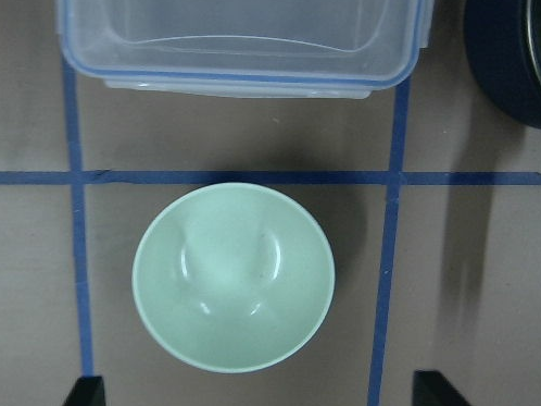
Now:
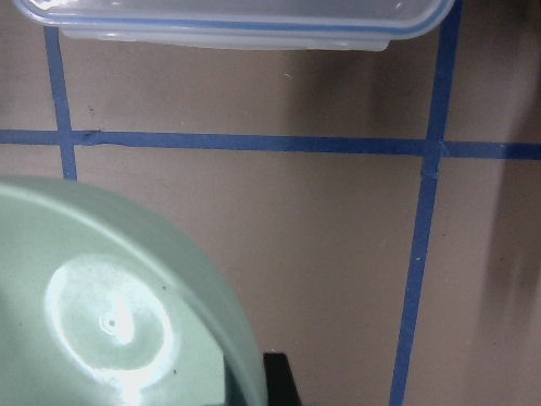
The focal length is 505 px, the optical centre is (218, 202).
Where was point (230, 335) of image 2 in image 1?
moved
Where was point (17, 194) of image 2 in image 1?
moved
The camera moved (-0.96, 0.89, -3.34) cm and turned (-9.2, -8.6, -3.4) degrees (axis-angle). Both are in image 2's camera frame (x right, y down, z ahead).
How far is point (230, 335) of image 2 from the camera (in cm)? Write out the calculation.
Same point in image 1: it moved, so can't triangulate
Depth by eye ~ 12.2 cm
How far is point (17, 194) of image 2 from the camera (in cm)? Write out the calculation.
Same point in image 1: it moved, so can't triangulate
Depth by eye ~ 12.6 cm
